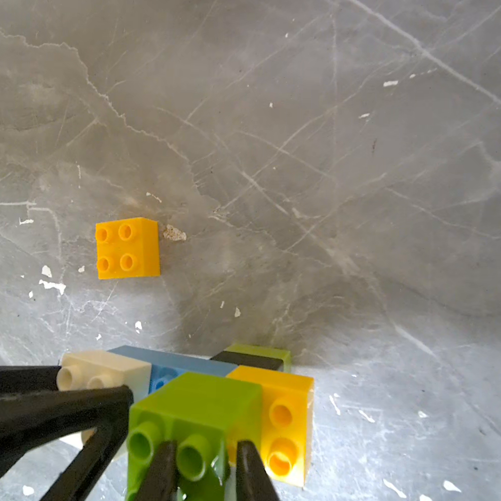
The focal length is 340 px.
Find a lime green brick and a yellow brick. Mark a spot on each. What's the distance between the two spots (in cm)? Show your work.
Lime green brick: pixel (279, 354), depth: about 16.3 cm
Yellow brick: pixel (128, 249), depth: about 17.9 cm
Offset in the image plane: about 9.0 cm
Depth offset = 17.9 - 16.3 = 1.6 cm
Total distance = sqrt(offset in the image plane^2 + depth offset^2) = sqrt(9.0^2 + 1.6^2) = 9.1 cm
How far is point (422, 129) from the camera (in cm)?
15.0
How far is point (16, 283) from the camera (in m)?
0.227
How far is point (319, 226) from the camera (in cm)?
16.4
